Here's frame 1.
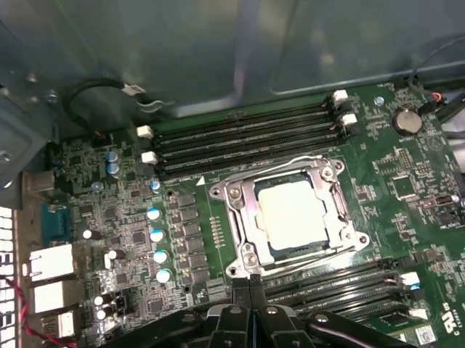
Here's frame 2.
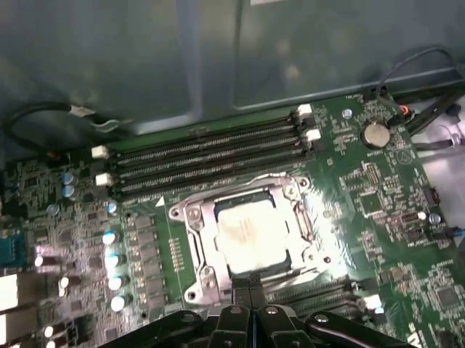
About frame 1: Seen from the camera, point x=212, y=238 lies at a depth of 7.8 inches.
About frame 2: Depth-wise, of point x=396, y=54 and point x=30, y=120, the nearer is point x=30, y=120.
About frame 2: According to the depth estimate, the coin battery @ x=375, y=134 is 8.6 inches from the camera.
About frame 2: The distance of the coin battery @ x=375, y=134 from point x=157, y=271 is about 7.3 inches.
